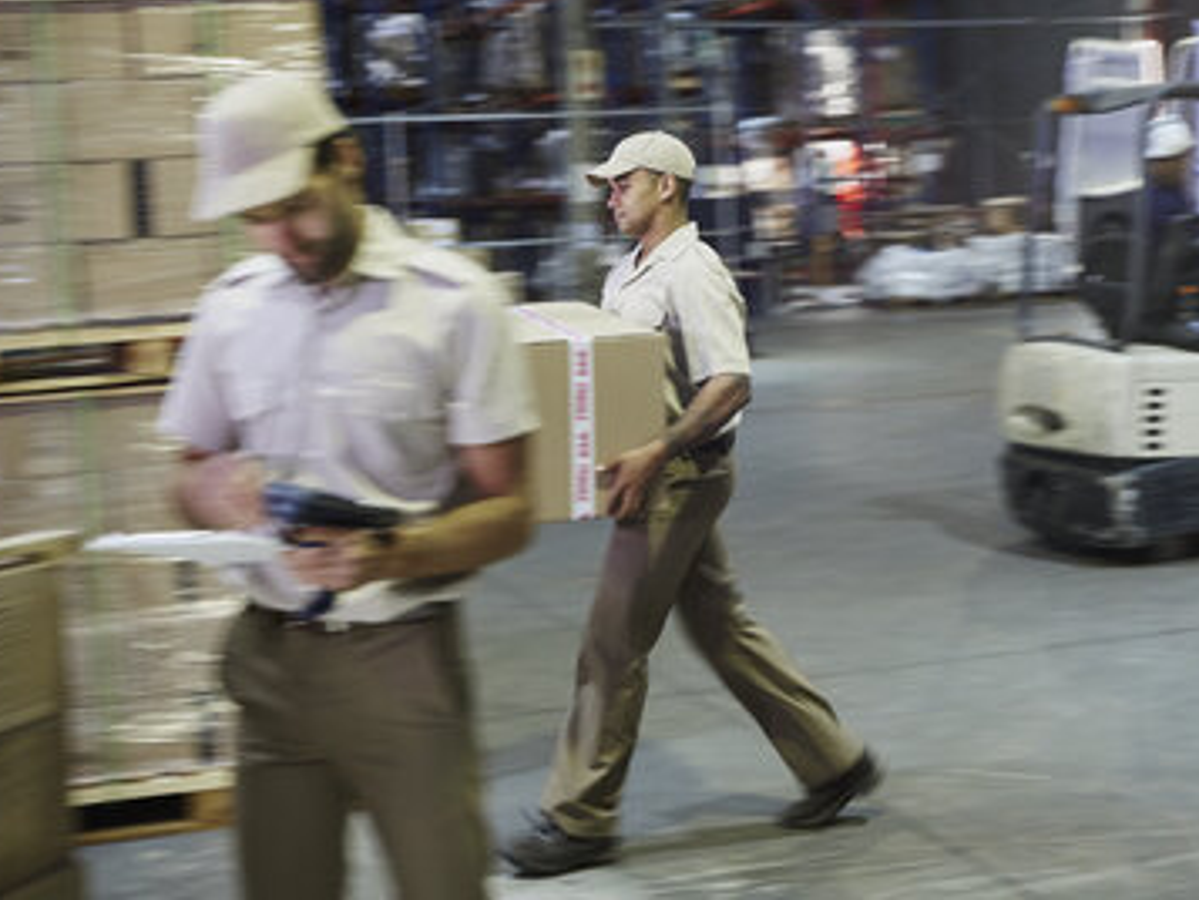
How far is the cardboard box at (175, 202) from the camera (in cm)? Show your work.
Endpoints: (177, 157), (177, 236)
True size ≈ 22.2 cm
Size in the image = 236 - 157 = 79 px
Focal length ≈ 1830 px
Depth = focal length * true size / size in the image = 1830 * 22.2 / 79 = 514.3 cm
